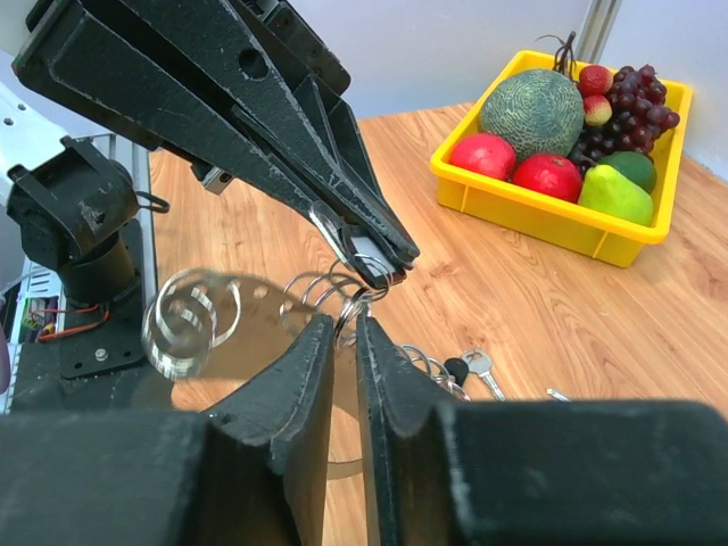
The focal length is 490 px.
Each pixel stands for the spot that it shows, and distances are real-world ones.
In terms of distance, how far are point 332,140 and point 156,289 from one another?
0.372 meters

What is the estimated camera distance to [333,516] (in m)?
0.341

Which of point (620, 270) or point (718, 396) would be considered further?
point (620, 270)

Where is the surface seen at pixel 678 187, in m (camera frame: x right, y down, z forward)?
(0.401, -0.110, 0.629)

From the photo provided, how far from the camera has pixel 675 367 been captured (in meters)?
0.439

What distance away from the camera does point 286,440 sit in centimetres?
5.5

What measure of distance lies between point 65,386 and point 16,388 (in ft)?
0.129

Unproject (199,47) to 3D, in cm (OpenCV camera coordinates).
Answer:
(-4.7, -6.5, 13.8)

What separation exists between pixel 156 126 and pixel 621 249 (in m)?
0.484

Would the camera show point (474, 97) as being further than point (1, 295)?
Yes

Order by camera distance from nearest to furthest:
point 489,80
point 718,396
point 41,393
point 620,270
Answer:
point 41,393, point 718,396, point 620,270, point 489,80

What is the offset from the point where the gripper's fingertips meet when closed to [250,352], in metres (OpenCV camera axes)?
(-0.026, 0.008, 0.006)

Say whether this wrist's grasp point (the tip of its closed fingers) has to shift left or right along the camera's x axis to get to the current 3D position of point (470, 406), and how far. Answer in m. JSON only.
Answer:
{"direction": "right", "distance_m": 0.018}

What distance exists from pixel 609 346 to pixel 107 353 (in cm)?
44.9

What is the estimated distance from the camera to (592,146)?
0.619 metres

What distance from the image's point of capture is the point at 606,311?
0.482m

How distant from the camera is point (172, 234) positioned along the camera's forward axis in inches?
21.27

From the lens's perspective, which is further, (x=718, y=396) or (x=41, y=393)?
(x=718, y=396)

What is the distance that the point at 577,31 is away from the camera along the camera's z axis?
2.633 feet

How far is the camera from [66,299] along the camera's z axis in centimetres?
44.8

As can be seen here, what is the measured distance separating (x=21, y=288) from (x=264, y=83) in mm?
457

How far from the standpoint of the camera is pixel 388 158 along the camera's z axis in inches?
25.77

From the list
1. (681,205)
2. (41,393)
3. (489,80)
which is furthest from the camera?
(489,80)

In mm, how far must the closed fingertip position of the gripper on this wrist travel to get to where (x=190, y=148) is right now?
71

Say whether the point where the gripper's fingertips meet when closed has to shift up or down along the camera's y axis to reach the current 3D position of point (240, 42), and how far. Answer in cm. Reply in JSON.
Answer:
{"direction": "up", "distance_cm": 8.4}

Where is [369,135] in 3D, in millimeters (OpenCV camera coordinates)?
(7, -195, 693)

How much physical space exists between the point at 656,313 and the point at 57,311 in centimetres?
57.7
